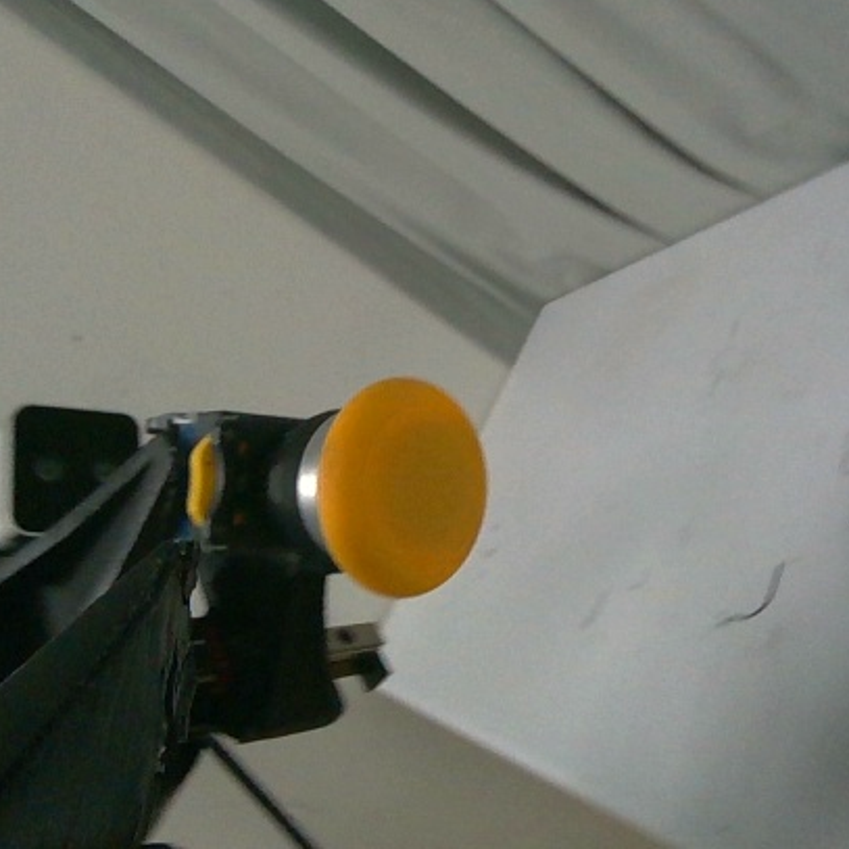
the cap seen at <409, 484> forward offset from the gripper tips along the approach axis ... 1.4 inches.
